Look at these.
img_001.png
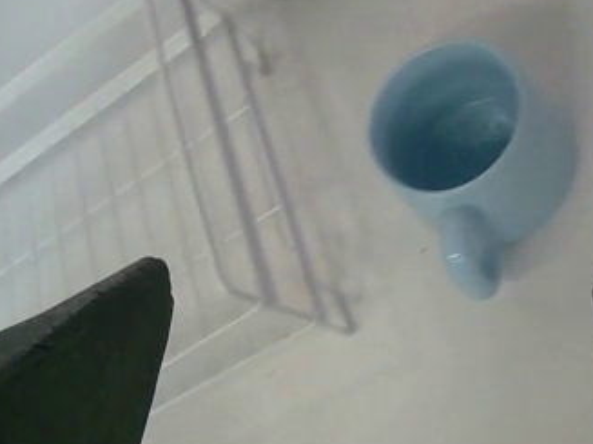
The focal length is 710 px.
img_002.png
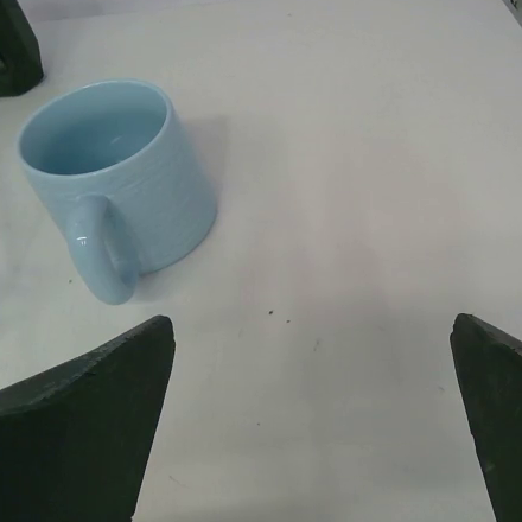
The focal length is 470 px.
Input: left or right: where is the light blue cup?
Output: left
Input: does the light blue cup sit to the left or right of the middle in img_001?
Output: right
